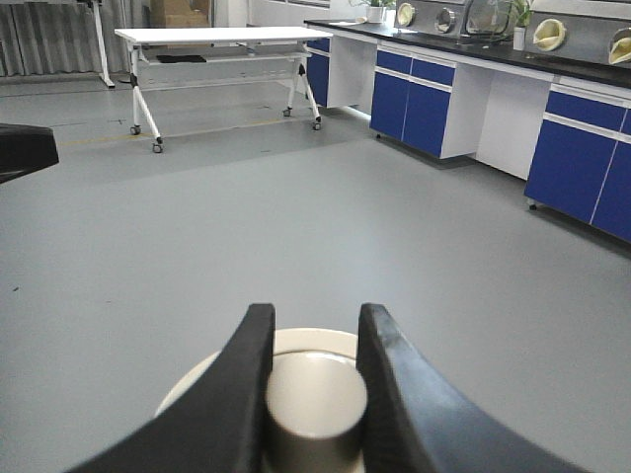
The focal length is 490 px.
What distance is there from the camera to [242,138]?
11.887ft

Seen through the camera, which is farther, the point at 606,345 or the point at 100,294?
the point at 100,294

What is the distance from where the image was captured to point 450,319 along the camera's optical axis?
1.807 meters

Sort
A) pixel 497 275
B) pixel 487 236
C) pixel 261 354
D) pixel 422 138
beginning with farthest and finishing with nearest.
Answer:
pixel 422 138 > pixel 487 236 > pixel 497 275 > pixel 261 354

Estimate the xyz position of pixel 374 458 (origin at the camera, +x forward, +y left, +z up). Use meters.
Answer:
(0.088, -0.010, -0.039)

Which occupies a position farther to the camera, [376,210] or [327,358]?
[376,210]

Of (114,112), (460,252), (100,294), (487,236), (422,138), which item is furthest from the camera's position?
(114,112)

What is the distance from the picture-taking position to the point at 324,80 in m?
4.121

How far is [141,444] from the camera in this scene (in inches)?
3.13

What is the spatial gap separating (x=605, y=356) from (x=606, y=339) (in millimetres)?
107

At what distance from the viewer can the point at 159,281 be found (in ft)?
6.375

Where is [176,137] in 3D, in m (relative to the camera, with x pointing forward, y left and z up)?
(3.569, 1.019, 0.726)

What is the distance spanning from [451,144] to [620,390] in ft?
6.366

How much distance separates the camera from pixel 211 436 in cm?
8.0

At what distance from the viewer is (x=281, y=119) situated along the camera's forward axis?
4095mm

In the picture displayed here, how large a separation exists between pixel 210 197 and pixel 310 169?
2.384 feet

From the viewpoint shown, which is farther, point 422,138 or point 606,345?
point 422,138

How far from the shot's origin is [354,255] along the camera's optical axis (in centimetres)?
218.4

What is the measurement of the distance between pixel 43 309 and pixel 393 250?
1.420m

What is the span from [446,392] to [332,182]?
2871mm

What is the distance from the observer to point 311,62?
165.46 inches

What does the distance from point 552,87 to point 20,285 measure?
2501mm

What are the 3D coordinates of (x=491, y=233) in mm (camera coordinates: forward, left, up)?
(2429, -870, 16)
